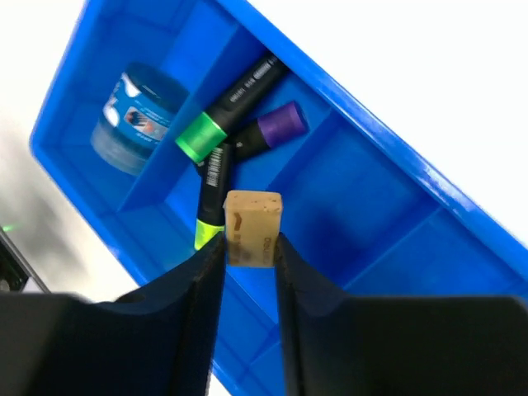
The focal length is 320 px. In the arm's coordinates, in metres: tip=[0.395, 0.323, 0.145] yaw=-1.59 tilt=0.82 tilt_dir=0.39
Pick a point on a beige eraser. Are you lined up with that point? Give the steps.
Beige eraser: at (253, 227)
Spot straight below the gripper: (250, 238)
Error right in the picture ≈ 0.007 m
Error up in the picture ≈ 0.008 m
Picture right, in the arm's axes = (cos(yaw), sin(yaw)) = (cos(-1.59), sin(-1.59)) = (-0.019, -1.000)
Picture up, in the arm's axes = (-sin(yaw), cos(yaw)) = (1.000, -0.019)
Move = error right · picture right + error up · picture up = 0.007 · (-0.019, -1.000) + 0.008 · (1.000, -0.019) = (0.008, -0.007) m
Target = tip + move = (0.395, 0.323) + (0.008, -0.007) = (0.403, 0.316) m
Distance to move = √(0.008² + (-0.007)²) = 0.011 m
Lined up (within 0.02 m)? 0.011 < 0.02, so yes
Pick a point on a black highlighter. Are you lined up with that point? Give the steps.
Black highlighter: at (216, 169)
Spot straight below the gripper: (250, 238)
Error right in the picture ≈ -0.077 m
Error up in the picture ≈ 0.027 m
Picture right, in the arm's axes = (cos(yaw), sin(yaw)) = (cos(-1.59), sin(-1.59)) = (-0.019, -1.000)
Picture up, in the arm's axes = (-sin(yaw), cos(yaw)) = (1.000, -0.019)
Move = error right · picture right + error up · picture up = -0.077 · (-0.019, -1.000) + 0.027 · (1.000, -0.019) = (0.028, 0.076) m
Target = tip + move = (0.395, 0.323) + (0.028, 0.076) = (0.423, 0.399) m
Distance to move = √(0.028² + 0.076²) = 0.081 m
Lined up (within 0.02 m)? 0.081 ≥ 0.02, so no
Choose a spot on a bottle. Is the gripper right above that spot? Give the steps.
Bottle: at (136, 115)
Spot straight below the gripper: (250, 238)
Error right in the picture ≈ -0.120 m
Error up in the picture ≈ 0.066 m
Picture right, in the arm's axes = (cos(yaw), sin(yaw)) = (cos(-1.59), sin(-1.59)) = (-0.019, -1.000)
Picture up, in the arm's axes = (-sin(yaw), cos(yaw)) = (1.000, -0.019)
Move = error right · picture right + error up · picture up = -0.120 · (-0.019, -1.000) + 0.066 · (1.000, -0.019) = (0.068, 0.119) m
Target = tip + move = (0.395, 0.323) + (0.068, 0.119) = (0.463, 0.442) m
Distance to move = √(0.068² + 0.119²) = 0.137 m
Lined up (within 0.02 m)? 0.137 ≥ 0.02, so no
